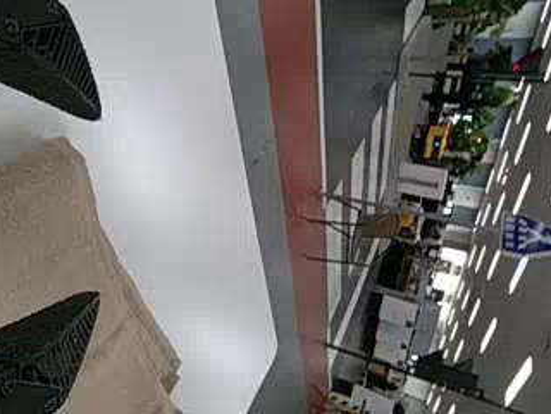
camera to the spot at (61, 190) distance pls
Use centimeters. Around 29.7 centimeters.
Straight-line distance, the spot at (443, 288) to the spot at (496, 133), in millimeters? ~4863 millimeters
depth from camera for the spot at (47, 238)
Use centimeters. About 29.4 centimeters.
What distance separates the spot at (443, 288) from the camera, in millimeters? The camera is 8904 millimeters from the spot at (443, 288).
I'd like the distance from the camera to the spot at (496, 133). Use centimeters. I'd estimate 1074.4 centimeters.
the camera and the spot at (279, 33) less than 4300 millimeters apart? yes
